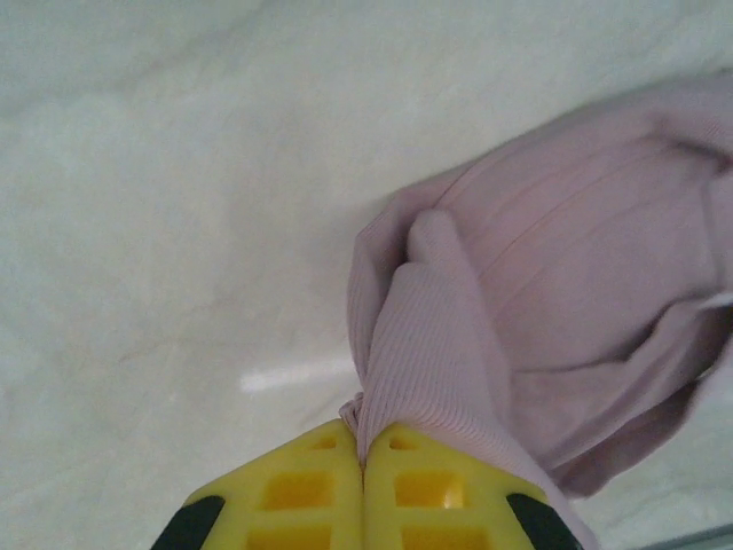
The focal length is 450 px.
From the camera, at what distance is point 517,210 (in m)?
0.236

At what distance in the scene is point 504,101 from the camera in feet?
0.712

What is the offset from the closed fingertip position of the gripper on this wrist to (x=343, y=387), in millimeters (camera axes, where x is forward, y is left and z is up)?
(156, 10, -26)

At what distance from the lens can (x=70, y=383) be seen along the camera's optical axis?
222 millimetres

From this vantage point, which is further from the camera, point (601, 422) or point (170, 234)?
point (601, 422)

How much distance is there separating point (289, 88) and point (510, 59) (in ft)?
0.345

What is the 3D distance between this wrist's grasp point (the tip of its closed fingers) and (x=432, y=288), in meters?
0.074

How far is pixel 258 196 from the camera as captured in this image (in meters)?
0.210

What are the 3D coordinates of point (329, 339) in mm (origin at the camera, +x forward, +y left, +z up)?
(239, 16, -33)

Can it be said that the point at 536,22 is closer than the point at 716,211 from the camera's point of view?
Yes

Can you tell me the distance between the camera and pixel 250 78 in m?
0.195

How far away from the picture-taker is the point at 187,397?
0.769ft

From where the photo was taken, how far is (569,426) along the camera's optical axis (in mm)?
265

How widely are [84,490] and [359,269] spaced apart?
0.628ft

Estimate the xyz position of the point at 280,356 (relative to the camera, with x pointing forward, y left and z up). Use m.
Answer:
(0.237, 0.042, -0.042)

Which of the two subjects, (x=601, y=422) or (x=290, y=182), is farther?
(x=601, y=422)

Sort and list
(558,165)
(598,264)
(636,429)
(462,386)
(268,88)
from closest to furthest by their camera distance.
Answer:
1. (462,386)
2. (268,88)
3. (558,165)
4. (598,264)
5. (636,429)

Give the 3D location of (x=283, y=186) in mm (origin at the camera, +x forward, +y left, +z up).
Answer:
(211, 36, 42)

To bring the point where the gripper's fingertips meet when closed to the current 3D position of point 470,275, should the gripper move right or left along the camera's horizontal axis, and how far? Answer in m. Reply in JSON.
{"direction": "right", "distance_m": 0.053}

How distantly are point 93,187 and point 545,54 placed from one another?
0.218 m

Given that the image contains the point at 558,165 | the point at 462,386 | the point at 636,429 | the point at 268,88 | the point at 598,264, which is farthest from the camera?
the point at 636,429

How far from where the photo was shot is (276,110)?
201mm

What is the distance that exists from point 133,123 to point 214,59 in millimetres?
45

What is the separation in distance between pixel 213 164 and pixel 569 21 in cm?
18.0

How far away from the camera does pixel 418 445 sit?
78 millimetres

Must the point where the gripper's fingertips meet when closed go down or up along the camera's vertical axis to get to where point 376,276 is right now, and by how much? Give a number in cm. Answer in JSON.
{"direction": "up", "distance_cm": 3.5}

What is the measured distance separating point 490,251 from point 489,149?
0.053 metres
